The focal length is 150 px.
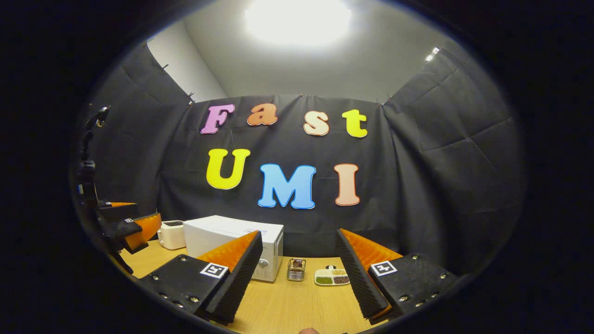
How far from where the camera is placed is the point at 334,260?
0.696 meters

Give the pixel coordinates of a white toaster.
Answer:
[172, 234]

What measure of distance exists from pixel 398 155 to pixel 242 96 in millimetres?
1414

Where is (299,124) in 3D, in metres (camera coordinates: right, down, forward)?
(0.004, -0.386, 1.055)

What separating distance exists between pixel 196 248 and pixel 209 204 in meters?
0.464

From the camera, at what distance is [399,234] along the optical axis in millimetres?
694

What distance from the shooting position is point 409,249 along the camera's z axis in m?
0.552

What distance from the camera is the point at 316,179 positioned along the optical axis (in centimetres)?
92.4

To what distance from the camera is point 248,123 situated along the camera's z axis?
3.421 feet

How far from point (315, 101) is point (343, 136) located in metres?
0.444

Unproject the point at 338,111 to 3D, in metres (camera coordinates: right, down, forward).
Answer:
(0.334, -0.549, 1.116)

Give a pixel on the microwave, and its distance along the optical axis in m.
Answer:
[222, 234], 0.460 m

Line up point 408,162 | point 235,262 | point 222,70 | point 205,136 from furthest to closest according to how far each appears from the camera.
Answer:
1. point 222,70
2. point 205,136
3. point 408,162
4. point 235,262

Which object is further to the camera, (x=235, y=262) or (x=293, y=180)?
(x=293, y=180)

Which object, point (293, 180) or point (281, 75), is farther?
point (281, 75)

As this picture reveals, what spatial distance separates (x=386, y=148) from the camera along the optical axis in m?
0.950

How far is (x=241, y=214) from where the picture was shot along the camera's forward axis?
84.0cm

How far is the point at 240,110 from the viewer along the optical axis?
1089 mm

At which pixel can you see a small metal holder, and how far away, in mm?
(296, 270), 472 mm

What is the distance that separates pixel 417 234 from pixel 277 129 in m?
1.188
